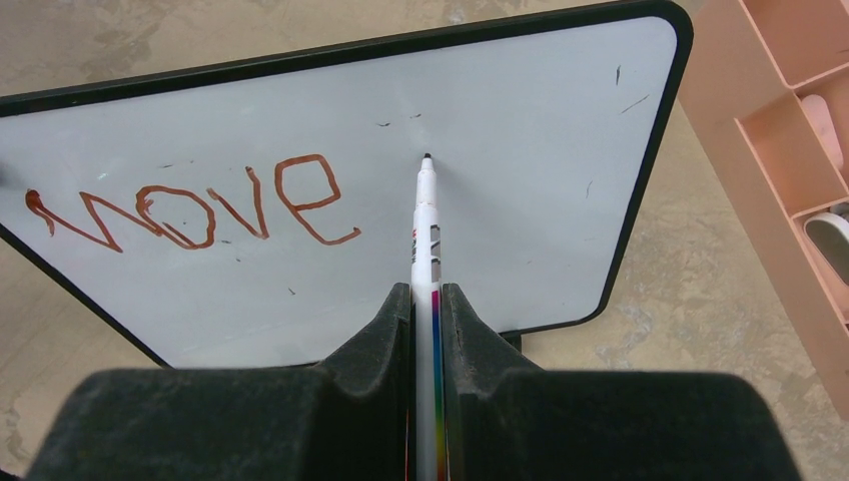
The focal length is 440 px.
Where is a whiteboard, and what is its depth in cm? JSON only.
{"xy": [532, 95], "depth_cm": 17.3}
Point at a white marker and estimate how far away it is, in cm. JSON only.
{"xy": [426, 285], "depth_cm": 13.8}
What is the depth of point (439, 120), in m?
0.176
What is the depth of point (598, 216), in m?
0.228
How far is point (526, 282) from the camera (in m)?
0.261
